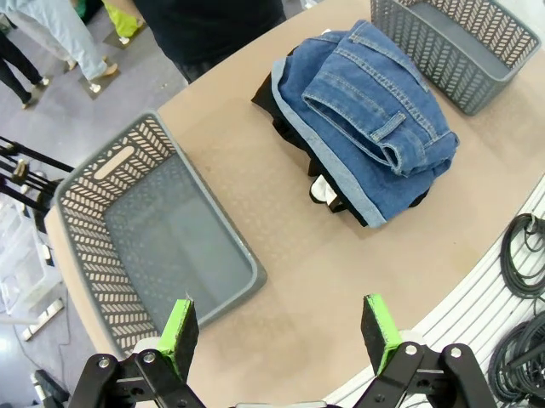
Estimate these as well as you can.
Pixel x=54, y=70 is less than 1 m from camera, true?
no

Which one is more in the foreground, pixel x=424, y=164 or pixel x=140, y=232?
pixel x=424, y=164

Tell me the distance from the camera to pixel x=424, y=156. Round it.
0.3 m

If you measured from the camera, would pixel x=44, y=328 or pixel x=37, y=49 be closer?
pixel x=44, y=328

Between pixel x=32, y=379 and pixel x=424, y=156, what's the distance? Round it.
2.3 m

Say how far pixel x=424, y=164 is from pixel x=37, y=49. Round it.
3.7 m

